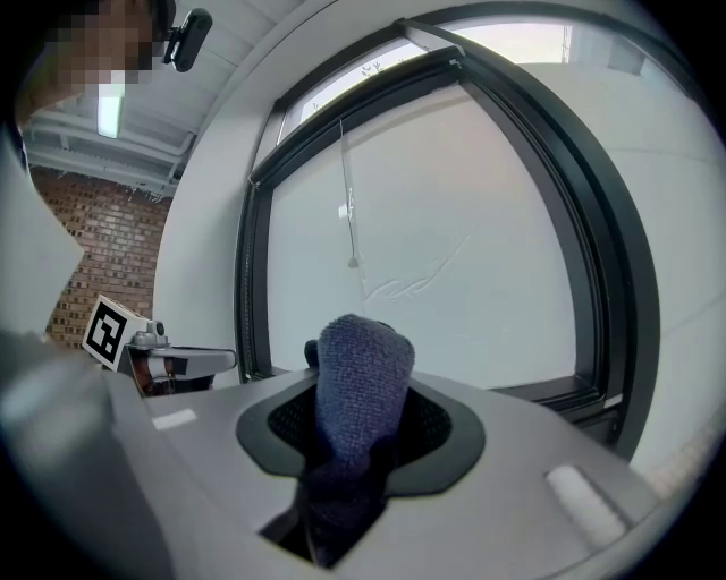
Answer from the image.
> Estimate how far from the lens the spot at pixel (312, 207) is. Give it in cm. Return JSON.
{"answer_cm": 48.9}
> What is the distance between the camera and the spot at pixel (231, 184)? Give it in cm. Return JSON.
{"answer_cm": 57.2}
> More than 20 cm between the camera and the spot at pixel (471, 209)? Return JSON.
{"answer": true}
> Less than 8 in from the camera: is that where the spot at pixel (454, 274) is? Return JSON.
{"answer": false}
